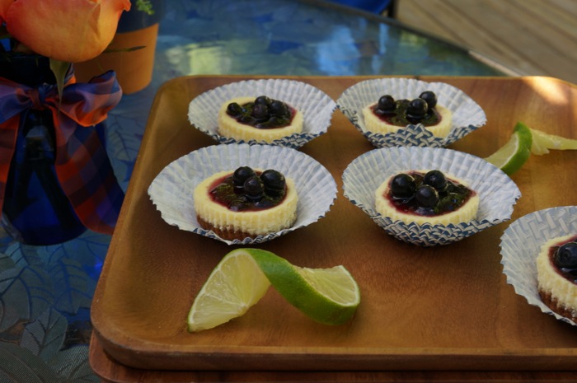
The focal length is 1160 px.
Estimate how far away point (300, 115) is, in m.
0.715
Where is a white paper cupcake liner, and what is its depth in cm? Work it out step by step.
Location: (234, 158)
Endpoints: (148, 188), (333, 181)
Span in pixels = √((333 - 148)² + (188 - 181)²) = 185 px
Real span ≈ 10.3 cm
Depth = focal length · real span / span in pixels = 1160 · 10.3 / 185 = 64.6 cm
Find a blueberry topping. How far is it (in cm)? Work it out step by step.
Location: (427, 193)
Endpoints: (390, 190), (472, 194)
Span in pixels = √((472 - 390)² + (194 - 190)²) = 82 px
Real span ≈ 4.4 cm
Depth = focal length · real span / span in pixels = 1160 · 4.4 / 82 = 62.2 cm
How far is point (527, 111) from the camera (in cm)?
74.2
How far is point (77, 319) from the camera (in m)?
0.601
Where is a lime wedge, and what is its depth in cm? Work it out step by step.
Location: (283, 277)
Endpoints: (199, 291), (358, 288)
Span in pixels = √((358 - 199)² + (291 - 288)²) = 159 px
Real span ≈ 7.4 cm
Depth = focal length · real span / span in pixels = 1160 · 7.4 / 159 = 54.0 cm
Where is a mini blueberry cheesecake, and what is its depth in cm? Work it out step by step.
Location: (246, 203)
Endpoints: (194, 205), (297, 200)
Span in pixels = √((297 - 194)² + (205 - 200)²) = 103 px
Real span ≈ 5.5 cm
Depth = focal length · real span / span in pixels = 1160 · 5.5 / 103 = 61.9 cm
